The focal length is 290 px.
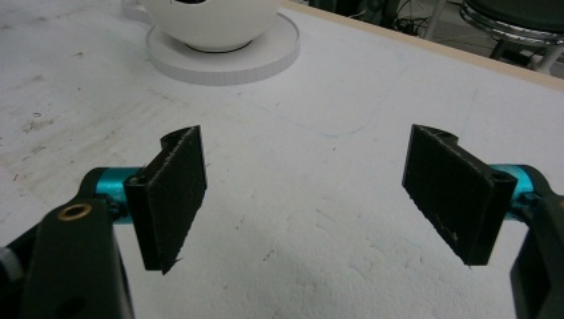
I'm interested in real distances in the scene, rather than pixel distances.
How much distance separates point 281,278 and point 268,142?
103mm

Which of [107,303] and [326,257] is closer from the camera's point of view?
[107,303]

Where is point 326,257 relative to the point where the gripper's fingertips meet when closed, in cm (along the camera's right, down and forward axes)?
(1.6, 4.8, 4.8)

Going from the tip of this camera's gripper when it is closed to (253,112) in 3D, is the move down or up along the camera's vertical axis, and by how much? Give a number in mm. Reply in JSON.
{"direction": "up", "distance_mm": 46}

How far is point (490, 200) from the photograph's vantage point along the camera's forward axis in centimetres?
7.0

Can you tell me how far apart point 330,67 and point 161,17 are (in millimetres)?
165

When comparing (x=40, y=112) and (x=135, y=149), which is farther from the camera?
(x=40, y=112)

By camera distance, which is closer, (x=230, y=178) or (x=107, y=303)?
(x=107, y=303)

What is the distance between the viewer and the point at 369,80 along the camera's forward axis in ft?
0.929

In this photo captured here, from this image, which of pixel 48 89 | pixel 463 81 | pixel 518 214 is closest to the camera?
pixel 518 214

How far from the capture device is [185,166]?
9.4cm

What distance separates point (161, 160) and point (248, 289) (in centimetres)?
9.5

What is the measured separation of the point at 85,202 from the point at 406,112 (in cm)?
24.5

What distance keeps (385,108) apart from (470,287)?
153 mm

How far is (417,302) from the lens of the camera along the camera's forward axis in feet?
0.478

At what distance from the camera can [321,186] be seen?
0.194 m

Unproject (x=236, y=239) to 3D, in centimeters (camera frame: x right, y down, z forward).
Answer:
(-2.6, 4.7, 16.7)

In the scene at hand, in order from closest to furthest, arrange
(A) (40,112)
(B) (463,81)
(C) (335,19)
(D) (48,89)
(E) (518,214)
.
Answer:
(E) (518,214)
(A) (40,112)
(D) (48,89)
(B) (463,81)
(C) (335,19)

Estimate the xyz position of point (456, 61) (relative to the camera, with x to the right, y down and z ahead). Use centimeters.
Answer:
(19.1, -10.6, 31.3)

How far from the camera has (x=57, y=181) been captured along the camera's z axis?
19.2 centimetres

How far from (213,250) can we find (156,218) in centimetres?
9.5

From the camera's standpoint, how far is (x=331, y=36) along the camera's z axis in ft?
1.134

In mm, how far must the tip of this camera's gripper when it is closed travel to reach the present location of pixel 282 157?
100

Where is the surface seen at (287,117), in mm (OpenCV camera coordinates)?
(5, -35, 242)

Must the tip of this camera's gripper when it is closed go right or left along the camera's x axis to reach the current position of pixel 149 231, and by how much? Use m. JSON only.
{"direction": "left", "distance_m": 0.043}

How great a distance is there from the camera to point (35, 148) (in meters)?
0.212

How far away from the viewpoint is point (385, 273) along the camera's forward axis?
0.155 meters
